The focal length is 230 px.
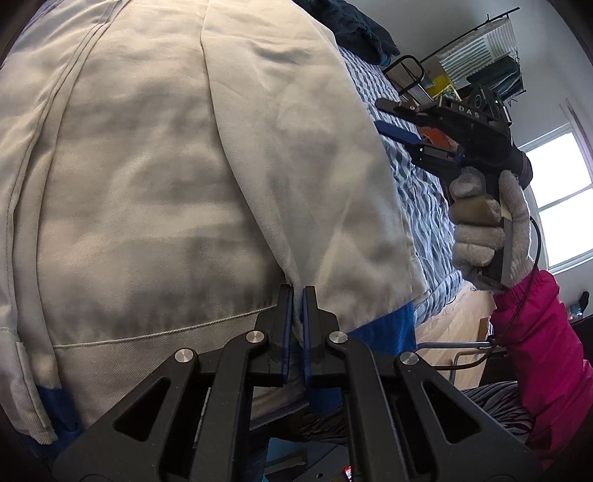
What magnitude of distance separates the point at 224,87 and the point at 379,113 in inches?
10.09

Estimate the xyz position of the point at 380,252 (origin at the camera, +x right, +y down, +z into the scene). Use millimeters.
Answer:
(67, 14, 174)

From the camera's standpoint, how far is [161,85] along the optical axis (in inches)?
4.35

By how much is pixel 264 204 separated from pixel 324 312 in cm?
6.8

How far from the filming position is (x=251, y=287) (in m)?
0.118

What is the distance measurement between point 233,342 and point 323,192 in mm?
120

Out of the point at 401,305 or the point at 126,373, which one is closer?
the point at 126,373

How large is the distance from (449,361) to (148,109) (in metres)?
1.586

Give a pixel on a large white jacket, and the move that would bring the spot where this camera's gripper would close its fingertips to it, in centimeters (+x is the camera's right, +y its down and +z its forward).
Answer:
(167, 178), offset (-7.0, -6.5, -2.5)

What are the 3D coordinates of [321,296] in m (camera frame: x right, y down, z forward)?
(0.015, 0.038, 0.136)

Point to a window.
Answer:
(563,193)

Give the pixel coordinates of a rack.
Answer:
[470, 32]

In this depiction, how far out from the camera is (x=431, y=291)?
0.732ft

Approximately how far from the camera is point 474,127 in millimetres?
144

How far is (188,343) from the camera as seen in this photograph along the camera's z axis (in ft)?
0.295

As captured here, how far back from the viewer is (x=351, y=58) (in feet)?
1.167

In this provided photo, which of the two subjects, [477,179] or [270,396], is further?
[477,179]

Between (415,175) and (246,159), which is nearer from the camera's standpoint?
(246,159)

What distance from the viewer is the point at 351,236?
16.3cm

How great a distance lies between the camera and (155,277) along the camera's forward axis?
90 mm
